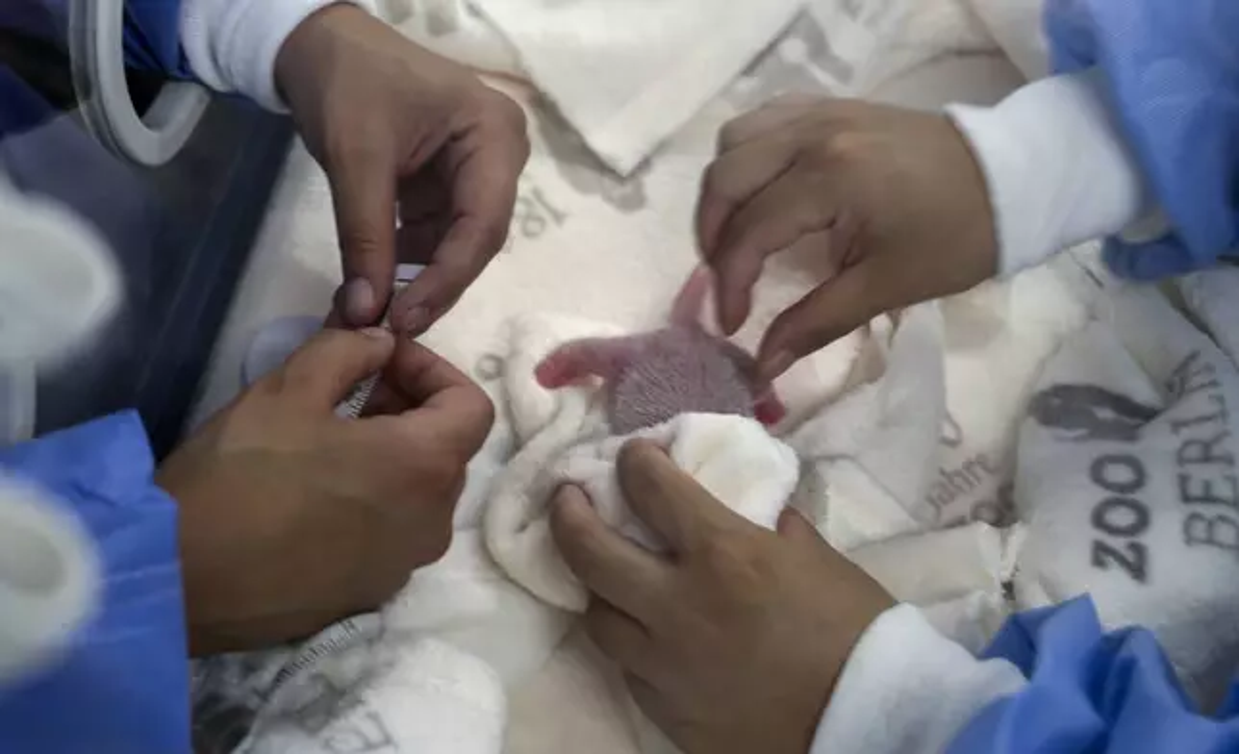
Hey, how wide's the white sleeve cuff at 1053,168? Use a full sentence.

To grasp the white sleeve cuff at 1053,168, the gripper must open about 70 millimeters.

